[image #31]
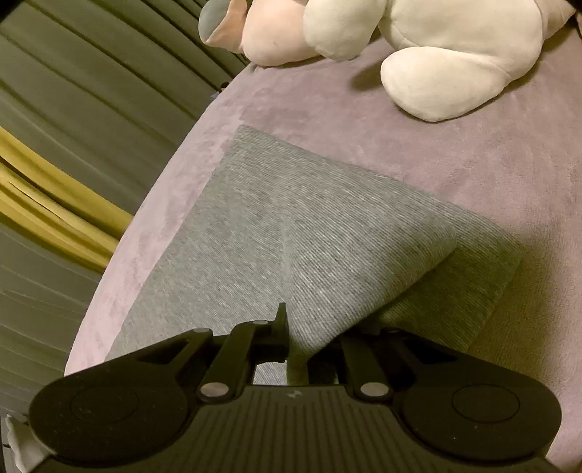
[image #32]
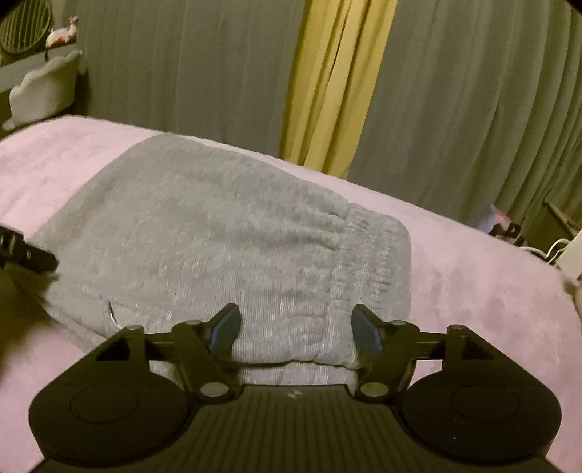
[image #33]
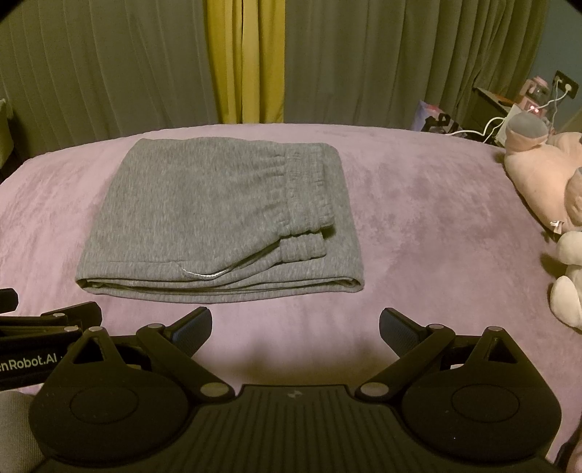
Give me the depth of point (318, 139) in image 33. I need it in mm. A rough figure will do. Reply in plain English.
The z-distance from the camera to point (318, 139) in image 33 is 516mm.
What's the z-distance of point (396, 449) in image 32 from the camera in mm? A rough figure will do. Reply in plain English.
The z-distance from the camera to point (396, 449) in image 32 is 37mm.
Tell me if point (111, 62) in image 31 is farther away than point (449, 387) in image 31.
yes
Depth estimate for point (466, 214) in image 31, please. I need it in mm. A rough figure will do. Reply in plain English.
Measured from the camera, point (466, 214) in image 31 is 109mm away.
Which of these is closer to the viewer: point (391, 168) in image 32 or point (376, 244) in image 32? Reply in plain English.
Looking at point (391, 168) in image 32 and point (376, 244) in image 32, the camera sits closer to point (376, 244) in image 32.
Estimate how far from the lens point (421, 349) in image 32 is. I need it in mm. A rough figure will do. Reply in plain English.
Point (421, 349) in image 32 sits 76mm from the camera.
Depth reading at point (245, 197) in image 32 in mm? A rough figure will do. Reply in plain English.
Along the camera's viewing axis, point (245, 197) in image 32 is 238mm out.
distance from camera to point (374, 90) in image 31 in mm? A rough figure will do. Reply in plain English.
Point (374, 90) in image 31 has a depth from the camera of 177mm.
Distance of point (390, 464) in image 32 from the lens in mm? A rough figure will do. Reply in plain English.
The distance between the lens and point (390, 464) in image 32 is 34mm.
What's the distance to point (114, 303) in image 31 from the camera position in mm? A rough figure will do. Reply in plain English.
Point (114, 303) in image 31 is at a depth of 308mm.
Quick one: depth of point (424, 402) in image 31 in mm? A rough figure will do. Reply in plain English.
Measured from the camera, point (424, 402) in image 31 is 47mm away.
